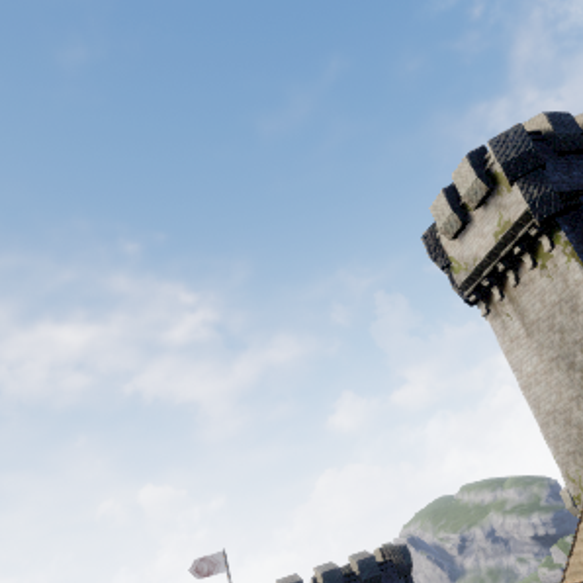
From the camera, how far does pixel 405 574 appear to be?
137 feet

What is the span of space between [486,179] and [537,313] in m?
5.49

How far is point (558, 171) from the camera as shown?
2200cm

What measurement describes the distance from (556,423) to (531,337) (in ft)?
10.7

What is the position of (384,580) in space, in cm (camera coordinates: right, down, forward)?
(629, 1872, 4158)

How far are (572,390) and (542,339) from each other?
6.92ft

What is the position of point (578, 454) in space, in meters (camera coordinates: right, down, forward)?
(10.34, 5.79, 21.97)

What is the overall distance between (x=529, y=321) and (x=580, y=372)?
2.85 meters

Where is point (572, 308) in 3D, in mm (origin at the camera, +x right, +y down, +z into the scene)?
(9893, 536, 21229)

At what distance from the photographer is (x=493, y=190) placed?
23.4m

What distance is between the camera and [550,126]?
22.5 metres

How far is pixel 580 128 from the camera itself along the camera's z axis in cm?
2283

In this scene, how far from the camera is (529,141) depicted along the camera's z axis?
21733 mm

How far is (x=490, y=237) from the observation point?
78.7 feet

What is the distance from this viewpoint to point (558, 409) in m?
22.6

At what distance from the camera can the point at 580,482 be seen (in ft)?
72.4

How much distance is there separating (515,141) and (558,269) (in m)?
4.86
